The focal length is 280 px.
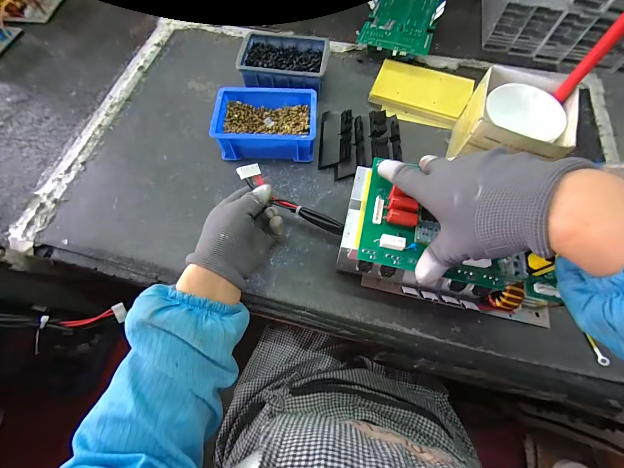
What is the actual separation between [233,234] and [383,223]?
15.4cm

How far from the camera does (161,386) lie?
0.809ft

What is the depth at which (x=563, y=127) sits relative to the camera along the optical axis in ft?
1.144

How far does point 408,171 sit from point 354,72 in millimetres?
374

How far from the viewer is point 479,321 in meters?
0.344

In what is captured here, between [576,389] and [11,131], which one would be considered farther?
[11,131]

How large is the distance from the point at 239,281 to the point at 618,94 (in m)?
0.790

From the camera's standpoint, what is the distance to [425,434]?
0.334 m

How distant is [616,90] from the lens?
0.549 m

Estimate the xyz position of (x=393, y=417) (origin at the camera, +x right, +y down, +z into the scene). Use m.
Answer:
(0.101, 0.228, 0.346)

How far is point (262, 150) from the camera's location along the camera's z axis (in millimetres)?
422

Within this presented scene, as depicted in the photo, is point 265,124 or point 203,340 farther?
point 265,124

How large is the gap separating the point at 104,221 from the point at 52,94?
30.8 centimetres

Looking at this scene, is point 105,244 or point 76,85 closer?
point 105,244

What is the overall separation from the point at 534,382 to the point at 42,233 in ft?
2.164

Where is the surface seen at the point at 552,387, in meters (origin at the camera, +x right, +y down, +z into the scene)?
(0.276, 0.176, 0.320)

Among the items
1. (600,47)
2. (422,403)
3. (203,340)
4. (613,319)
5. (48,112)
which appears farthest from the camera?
(48,112)

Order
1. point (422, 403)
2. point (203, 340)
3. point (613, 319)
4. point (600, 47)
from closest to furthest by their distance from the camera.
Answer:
point (613, 319), point (203, 340), point (600, 47), point (422, 403)

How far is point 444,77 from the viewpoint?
514 mm

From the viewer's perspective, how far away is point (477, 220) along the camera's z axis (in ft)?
0.633

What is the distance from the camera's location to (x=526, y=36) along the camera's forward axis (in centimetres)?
55.1

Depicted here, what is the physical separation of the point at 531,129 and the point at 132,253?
1.818 feet

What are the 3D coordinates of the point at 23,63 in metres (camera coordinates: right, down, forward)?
(-0.551, -0.326, 0.533)
